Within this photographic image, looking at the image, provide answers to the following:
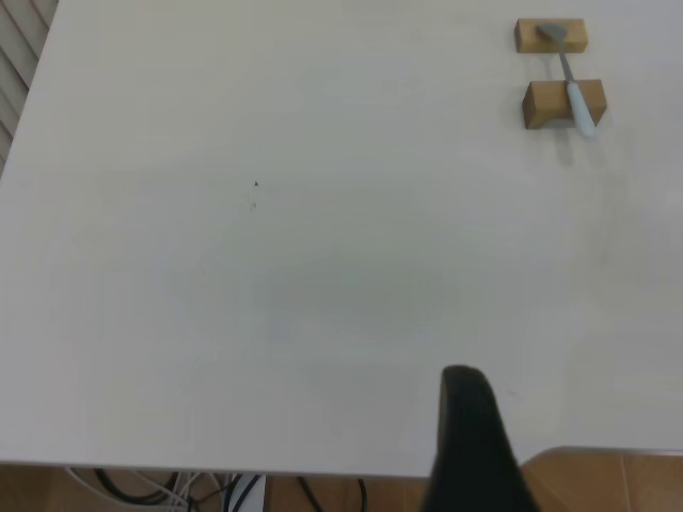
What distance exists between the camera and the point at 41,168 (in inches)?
21.70

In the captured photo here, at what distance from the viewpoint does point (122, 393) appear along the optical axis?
18.27 inches

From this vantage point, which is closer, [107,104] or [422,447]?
[422,447]

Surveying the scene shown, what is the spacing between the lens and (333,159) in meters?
0.551

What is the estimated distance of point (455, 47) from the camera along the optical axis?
1.987 ft

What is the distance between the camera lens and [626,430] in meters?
0.447

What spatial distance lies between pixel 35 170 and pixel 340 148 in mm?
255

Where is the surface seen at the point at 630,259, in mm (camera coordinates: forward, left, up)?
(505, -215, 3)

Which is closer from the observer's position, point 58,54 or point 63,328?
point 63,328

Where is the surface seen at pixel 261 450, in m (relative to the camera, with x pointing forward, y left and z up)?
(0.445, 0.059, -0.127)

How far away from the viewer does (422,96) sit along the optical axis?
58.0 centimetres

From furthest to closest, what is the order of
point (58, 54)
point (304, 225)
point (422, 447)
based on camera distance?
1. point (58, 54)
2. point (304, 225)
3. point (422, 447)

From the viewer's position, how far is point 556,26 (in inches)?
23.29

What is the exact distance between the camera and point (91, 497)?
1.194 m

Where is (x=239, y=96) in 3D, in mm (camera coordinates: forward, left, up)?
(583, 97, 149)

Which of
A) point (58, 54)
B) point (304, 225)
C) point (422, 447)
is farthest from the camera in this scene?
point (58, 54)

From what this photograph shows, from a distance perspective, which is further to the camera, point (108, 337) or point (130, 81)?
point (130, 81)

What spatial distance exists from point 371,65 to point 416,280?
0.717 feet

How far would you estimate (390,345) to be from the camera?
0.476 m

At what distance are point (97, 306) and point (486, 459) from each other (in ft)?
1.486

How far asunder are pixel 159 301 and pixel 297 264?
0.351 feet

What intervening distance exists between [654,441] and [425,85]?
342mm

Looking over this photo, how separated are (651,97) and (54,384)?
1.759ft
